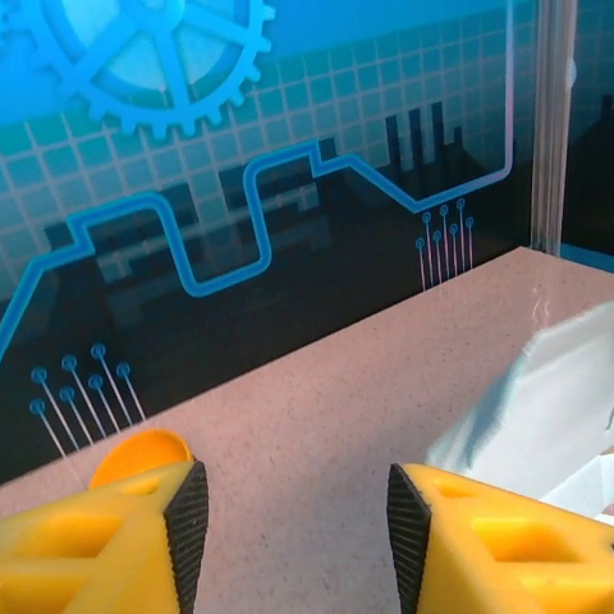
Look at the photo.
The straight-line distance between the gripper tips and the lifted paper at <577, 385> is 8.7 inches.
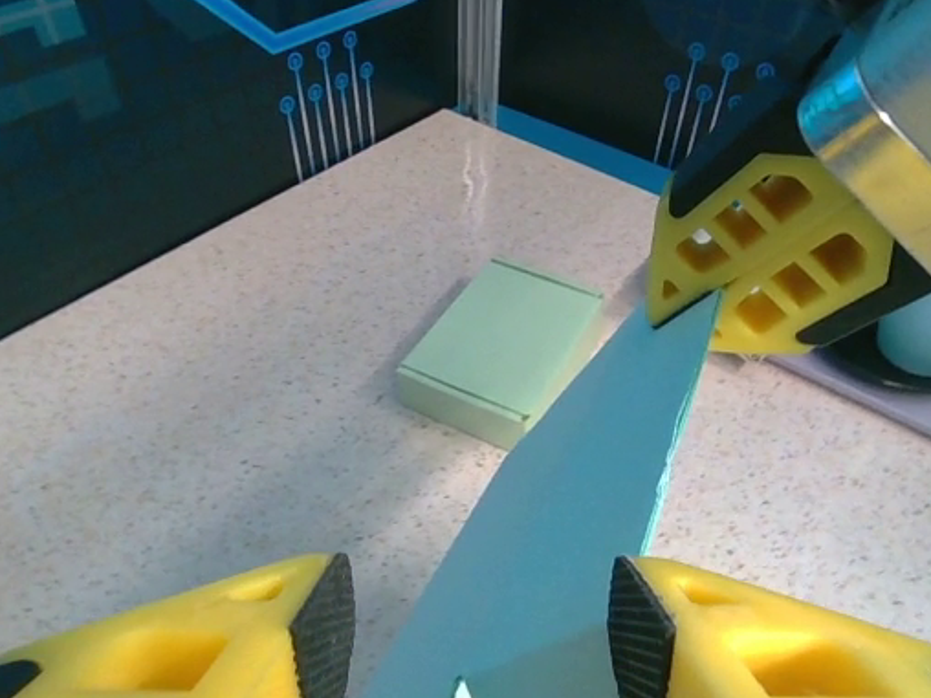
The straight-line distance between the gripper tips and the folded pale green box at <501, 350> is 17.3 inches.
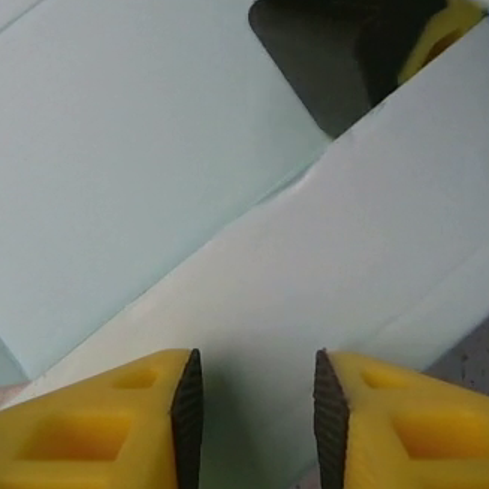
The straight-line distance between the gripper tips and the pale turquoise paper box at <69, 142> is 5.3 inches.
